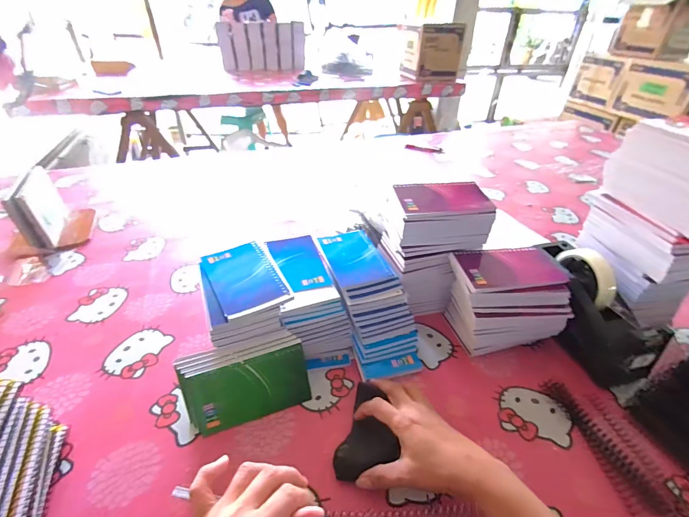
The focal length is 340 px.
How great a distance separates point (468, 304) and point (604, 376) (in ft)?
0.656

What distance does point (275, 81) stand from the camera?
2.120m

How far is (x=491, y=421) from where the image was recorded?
0.412m

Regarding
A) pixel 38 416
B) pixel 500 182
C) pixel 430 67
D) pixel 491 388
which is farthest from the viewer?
pixel 430 67

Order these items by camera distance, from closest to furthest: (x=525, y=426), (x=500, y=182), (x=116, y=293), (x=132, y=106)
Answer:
(x=525, y=426), (x=116, y=293), (x=500, y=182), (x=132, y=106)

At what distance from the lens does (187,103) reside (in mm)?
1793

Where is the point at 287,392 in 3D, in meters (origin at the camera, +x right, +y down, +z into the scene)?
(-0.071, 0.166, 0.422)

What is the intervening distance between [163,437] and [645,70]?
8.806ft

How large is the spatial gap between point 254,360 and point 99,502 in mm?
196

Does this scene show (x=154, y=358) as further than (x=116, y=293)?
No

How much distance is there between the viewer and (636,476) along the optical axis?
36.0 cm

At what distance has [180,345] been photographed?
1.617 ft

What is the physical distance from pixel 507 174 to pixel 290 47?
1.977 metres

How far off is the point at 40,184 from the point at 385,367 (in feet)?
2.521

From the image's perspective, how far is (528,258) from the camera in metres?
0.477

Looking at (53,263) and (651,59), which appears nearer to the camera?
(53,263)

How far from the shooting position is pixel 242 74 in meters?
2.363

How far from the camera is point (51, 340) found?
49.9 centimetres

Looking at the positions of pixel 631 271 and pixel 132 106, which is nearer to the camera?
pixel 631 271

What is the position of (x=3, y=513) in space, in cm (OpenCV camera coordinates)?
(-27.8, 20.8, 27.9)

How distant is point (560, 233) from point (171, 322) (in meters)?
0.764

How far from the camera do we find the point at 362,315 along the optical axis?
1.518 ft

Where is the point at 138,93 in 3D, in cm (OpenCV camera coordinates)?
(-112.3, -89.5, 186.4)
